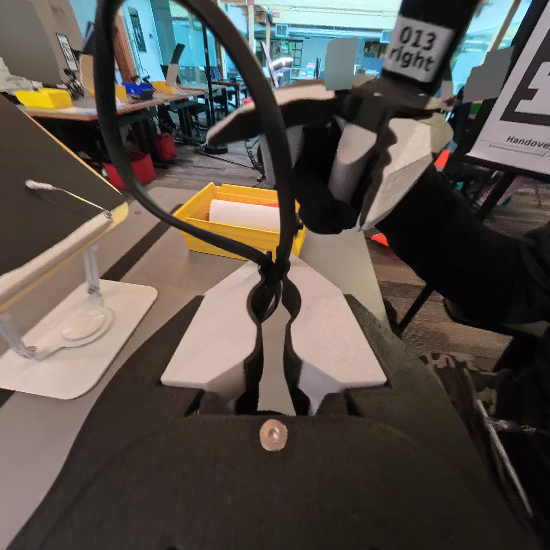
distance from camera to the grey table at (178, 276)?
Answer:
That's 0.522 m.
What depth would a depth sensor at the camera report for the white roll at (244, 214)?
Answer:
0.519 m from the camera.
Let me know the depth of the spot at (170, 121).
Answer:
Somewhere near 3.515 m.
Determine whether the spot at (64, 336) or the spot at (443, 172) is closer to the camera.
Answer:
the spot at (64, 336)
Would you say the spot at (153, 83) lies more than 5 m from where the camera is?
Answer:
no
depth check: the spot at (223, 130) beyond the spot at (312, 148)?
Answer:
no
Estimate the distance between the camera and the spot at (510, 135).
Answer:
It's 0.502 m away.
